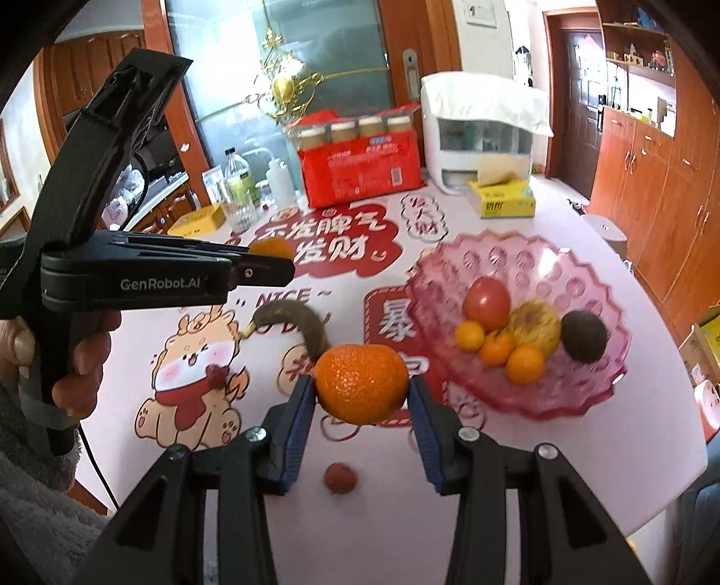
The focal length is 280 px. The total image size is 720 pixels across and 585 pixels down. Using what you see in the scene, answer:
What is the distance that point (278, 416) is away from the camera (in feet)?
0.295

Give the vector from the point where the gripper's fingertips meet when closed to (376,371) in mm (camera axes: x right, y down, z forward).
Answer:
(5, -12, -24)

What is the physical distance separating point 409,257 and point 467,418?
0.917ft

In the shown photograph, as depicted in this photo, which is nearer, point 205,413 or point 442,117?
point 205,413

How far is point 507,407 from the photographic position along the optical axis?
0.186 m

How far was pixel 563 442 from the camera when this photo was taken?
0.676 feet

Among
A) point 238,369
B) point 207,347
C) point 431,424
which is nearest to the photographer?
point 431,424

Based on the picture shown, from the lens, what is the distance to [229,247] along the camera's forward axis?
0.549 feet

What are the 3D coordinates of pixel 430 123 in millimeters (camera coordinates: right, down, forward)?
(155, -414, 497)

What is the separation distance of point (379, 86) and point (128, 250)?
77.7cm

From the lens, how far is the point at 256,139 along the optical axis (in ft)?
2.194

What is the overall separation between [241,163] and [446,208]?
55.7cm

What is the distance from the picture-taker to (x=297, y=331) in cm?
37.2

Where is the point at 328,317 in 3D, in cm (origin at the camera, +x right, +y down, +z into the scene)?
(-4.5, 1.1, 38.2)

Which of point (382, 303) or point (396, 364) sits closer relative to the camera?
point (396, 364)

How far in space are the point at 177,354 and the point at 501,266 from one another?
0.518m

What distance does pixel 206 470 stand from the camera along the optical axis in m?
0.061

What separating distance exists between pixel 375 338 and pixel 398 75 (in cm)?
68.3

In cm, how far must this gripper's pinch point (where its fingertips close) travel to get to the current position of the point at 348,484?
14.2

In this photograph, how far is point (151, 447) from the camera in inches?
10.33

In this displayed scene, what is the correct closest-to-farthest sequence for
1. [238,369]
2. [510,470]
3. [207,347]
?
[510,470] → [238,369] → [207,347]

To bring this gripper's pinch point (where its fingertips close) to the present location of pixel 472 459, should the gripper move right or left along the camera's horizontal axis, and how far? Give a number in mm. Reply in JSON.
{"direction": "right", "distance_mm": 31}

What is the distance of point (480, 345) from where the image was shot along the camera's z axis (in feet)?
0.882

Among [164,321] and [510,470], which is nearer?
[510,470]

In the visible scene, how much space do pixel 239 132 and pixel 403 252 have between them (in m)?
0.646

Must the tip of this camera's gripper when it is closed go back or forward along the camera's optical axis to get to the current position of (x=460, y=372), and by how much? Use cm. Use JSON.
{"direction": "forward", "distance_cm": 9.4}

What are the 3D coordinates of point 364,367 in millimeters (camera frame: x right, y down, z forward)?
(1, 22, 106)
